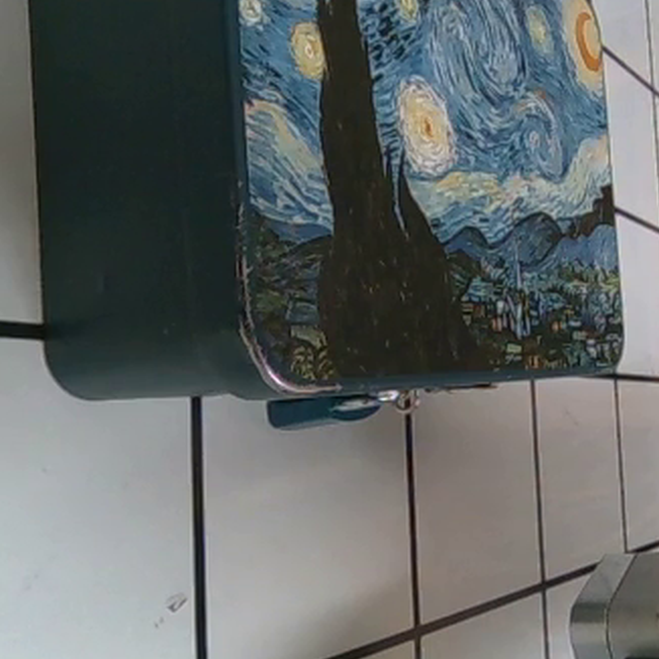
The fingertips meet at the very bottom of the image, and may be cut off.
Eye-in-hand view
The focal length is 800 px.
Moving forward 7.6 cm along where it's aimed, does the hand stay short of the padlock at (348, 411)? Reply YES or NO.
YES.
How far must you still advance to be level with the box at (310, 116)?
9.4 cm.
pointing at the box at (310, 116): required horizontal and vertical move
Left by 0.9 cm, up by 4.6 cm.
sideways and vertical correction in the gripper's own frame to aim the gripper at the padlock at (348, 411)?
Left by 0.2 cm, down by 4.5 cm.
